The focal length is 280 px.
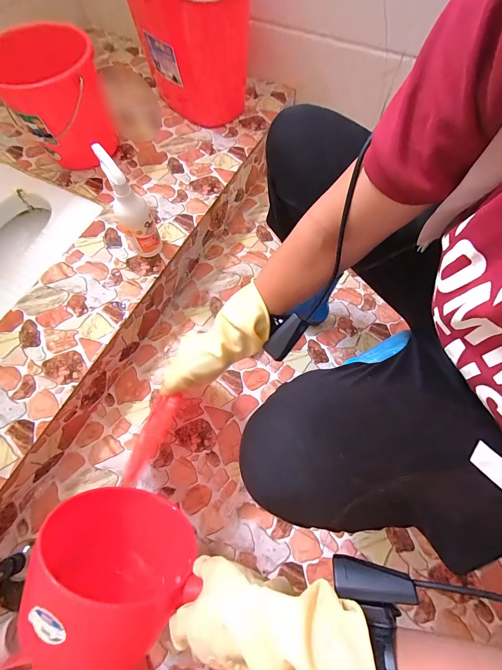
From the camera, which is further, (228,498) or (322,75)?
(322,75)

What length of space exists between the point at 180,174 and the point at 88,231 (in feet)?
0.999

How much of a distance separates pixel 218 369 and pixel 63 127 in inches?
31.05

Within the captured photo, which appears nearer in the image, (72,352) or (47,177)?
(72,352)

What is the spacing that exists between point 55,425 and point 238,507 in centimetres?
42.2

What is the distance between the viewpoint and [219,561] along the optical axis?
12.39 inches

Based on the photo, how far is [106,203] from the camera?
782mm

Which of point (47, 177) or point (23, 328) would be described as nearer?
point (23, 328)

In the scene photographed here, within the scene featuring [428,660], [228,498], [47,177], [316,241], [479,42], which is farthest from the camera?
[47,177]

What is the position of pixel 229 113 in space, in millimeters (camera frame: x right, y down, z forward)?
(-95, -962, 1238)

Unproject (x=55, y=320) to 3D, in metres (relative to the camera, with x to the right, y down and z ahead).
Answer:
(-0.448, -0.033, 0.652)

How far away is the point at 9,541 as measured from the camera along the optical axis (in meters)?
0.600

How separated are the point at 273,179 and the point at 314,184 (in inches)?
2.50

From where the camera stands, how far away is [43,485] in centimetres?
63.6

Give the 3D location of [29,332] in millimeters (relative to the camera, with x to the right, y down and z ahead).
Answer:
(-500, -6, 643)

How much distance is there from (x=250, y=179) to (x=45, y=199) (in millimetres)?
640

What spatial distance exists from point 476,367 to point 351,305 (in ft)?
2.077

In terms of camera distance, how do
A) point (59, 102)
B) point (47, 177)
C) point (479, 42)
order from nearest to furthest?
1. point (479, 42)
2. point (59, 102)
3. point (47, 177)

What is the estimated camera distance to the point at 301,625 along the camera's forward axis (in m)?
0.235

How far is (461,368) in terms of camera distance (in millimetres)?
230

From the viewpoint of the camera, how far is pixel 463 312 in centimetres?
20.0

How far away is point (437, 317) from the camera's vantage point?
23.7cm

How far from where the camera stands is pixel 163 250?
29.41 inches
